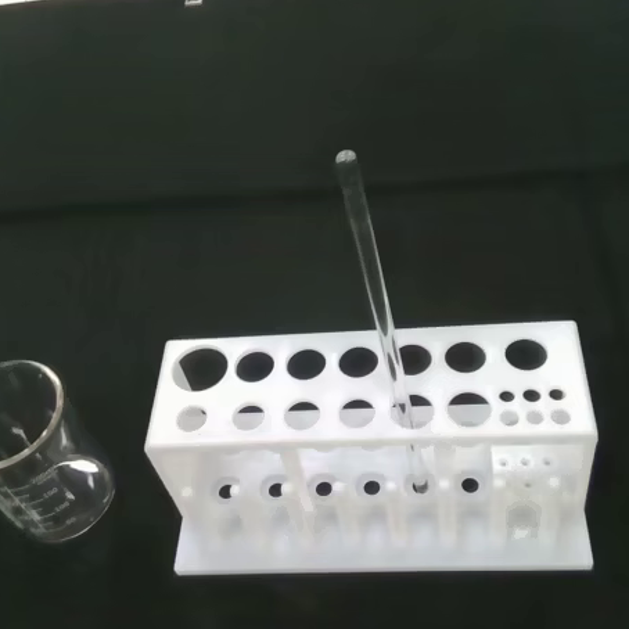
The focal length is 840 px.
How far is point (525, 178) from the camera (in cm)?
65.7
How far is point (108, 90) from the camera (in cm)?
80.1
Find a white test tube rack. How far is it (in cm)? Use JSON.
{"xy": [259, 484], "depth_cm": 51.0}
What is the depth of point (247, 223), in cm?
66.2
